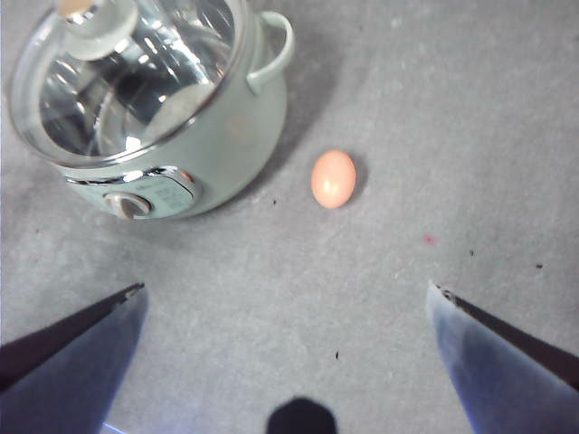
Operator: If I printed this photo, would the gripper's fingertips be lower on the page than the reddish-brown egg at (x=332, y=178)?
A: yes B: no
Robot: A
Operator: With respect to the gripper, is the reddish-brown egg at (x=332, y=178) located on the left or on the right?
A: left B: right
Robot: B
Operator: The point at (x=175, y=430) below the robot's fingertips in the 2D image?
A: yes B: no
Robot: A
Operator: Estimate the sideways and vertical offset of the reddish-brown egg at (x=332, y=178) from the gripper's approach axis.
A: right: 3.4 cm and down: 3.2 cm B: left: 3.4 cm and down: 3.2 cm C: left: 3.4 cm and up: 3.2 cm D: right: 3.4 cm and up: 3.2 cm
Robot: A
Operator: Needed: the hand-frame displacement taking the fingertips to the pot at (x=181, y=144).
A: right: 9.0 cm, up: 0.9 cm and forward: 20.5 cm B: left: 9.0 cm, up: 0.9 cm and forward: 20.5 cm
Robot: B
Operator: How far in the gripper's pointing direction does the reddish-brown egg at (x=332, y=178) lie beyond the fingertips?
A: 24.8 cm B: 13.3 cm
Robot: A
